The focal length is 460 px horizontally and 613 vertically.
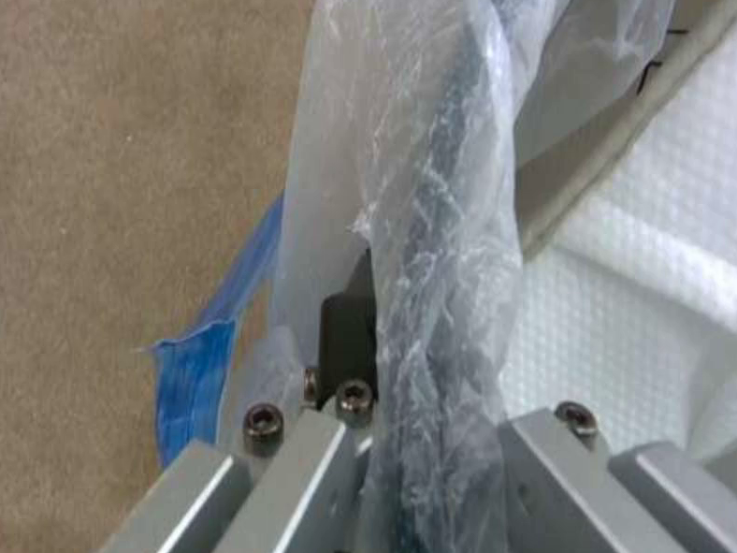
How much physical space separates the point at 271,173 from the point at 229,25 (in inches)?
5.63

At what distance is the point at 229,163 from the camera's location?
45.4 cm

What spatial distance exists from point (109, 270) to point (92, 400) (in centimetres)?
8.8

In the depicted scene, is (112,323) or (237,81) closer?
(112,323)

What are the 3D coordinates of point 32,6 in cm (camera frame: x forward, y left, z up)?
(45.3, 35.1, 21.2)

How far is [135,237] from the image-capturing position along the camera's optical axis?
0.41 metres

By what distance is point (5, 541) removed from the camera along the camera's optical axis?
1.128ft

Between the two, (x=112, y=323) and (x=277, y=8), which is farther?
(x=277, y=8)

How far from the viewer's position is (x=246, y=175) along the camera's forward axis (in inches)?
18.00

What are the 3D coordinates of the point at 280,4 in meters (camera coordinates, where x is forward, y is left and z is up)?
(0.519, 0.102, 0.235)

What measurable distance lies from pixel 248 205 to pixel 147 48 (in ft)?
0.56

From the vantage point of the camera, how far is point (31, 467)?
0.36m

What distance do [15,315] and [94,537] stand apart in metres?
0.16

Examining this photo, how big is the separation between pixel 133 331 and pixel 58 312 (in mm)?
65

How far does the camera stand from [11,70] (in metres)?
0.43

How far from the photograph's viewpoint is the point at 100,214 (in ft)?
1.34

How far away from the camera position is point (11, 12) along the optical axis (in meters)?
0.45

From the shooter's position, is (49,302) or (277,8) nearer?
(49,302)

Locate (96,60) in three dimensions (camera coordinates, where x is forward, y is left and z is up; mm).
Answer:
(450, 280, 167)

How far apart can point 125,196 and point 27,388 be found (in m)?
0.15

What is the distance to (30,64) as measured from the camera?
1.421 ft
